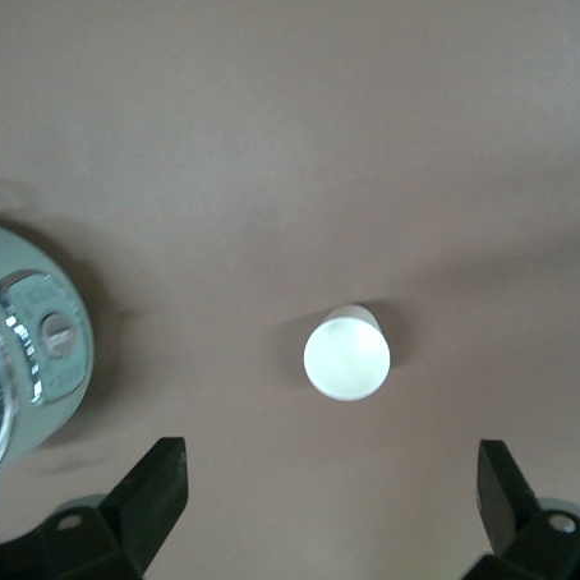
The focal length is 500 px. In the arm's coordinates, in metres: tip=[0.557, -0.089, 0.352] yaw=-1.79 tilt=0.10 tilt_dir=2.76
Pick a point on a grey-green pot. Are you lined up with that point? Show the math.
Grey-green pot: at (3, 350)
Where the gripper would land: (358, 276)
Error right in the image: about -0.283 m
Error up in the image: about -0.033 m
Image right, in the arm's axes = (cos(yaw), sin(yaw)) = (cos(-1.79), sin(-1.79)) = (-0.217, -0.976)
Image up, in the arm's axes = (-sin(yaw), cos(yaw)) = (0.976, -0.217)
Move = error right * image right + error up * image up = -0.283 * (-0.217, -0.976) + (-0.033) * (0.976, -0.217) = (0.029, 0.283) m
New position = tip + move = (0.557, -0.089) + (0.029, 0.283) = (0.586, 0.194) m
Distance to move = sqrt(0.029^2 + 0.283^2) = 0.284 m
Lined up (within 0.02 m)? 0.284 >= 0.02, so no
